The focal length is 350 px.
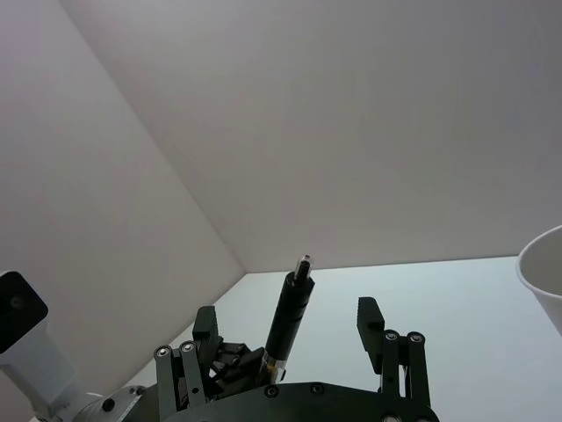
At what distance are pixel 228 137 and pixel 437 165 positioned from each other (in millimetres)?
368

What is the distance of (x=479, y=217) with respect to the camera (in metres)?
0.41

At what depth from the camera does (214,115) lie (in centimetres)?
62.1

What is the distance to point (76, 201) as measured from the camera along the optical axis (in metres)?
0.69

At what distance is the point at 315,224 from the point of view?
0.62 m

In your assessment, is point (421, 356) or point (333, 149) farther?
point (333, 149)

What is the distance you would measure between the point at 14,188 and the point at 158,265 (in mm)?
306

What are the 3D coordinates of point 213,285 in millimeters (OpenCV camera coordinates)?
(-160, 182, 852)

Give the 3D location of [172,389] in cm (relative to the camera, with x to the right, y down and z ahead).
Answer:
(-4.1, 6.9, 13.2)

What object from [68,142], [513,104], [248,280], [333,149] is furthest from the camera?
[248,280]

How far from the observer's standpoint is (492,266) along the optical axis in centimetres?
41.4

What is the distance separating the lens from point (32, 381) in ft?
0.79

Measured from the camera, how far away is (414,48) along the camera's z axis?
1.147 ft

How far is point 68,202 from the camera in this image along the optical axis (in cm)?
67.5

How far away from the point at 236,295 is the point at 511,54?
685 millimetres

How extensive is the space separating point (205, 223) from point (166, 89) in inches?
13.08

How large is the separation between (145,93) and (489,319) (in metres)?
0.72

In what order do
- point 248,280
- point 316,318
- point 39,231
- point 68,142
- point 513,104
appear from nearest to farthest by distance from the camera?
point 513,104, point 316,318, point 39,231, point 68,142, point 248,280

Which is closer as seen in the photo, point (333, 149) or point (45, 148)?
point (333, 149)

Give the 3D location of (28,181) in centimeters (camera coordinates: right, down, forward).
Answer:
(-46.6, -5.6, 63.9)

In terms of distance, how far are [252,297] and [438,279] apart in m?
0.41

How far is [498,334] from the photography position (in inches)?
12.84
